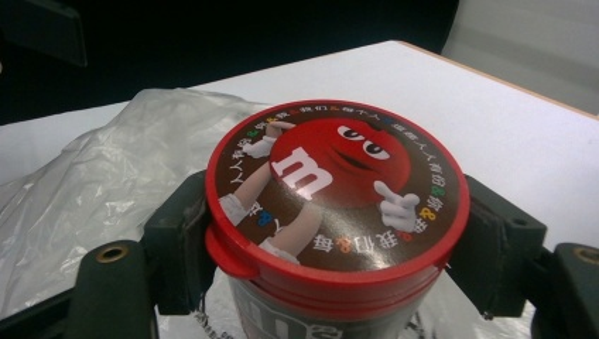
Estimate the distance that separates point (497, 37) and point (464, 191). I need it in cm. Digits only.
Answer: 172
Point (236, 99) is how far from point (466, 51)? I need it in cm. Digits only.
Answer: 169
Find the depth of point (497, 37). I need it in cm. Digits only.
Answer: 141
